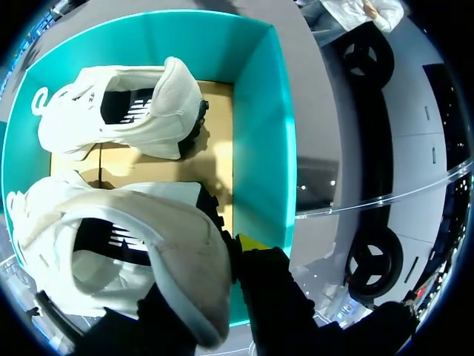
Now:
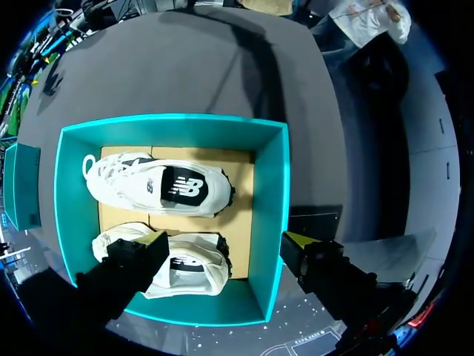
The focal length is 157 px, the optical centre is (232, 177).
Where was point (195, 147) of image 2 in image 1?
hidden
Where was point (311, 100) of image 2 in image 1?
[296, 52]
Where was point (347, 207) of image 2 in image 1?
[343, 166]
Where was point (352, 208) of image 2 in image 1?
[348, 169]
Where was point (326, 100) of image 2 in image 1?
[312, 56]
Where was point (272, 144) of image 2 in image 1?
[256, 53]
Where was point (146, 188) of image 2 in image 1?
[88, 100]
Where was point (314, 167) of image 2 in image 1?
[304, 114]
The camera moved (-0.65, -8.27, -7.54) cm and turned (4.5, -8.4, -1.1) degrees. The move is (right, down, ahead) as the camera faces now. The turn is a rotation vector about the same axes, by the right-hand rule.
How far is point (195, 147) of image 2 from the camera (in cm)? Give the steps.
Match in image 1: hidden, so can't triangulate
Depth by eye ≈ 29.8 cm
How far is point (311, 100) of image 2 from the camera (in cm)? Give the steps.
Match in image 1: (296, 52)
Lens distortion: too large to triangulate
Depth by eye ≈ 35.1 cm
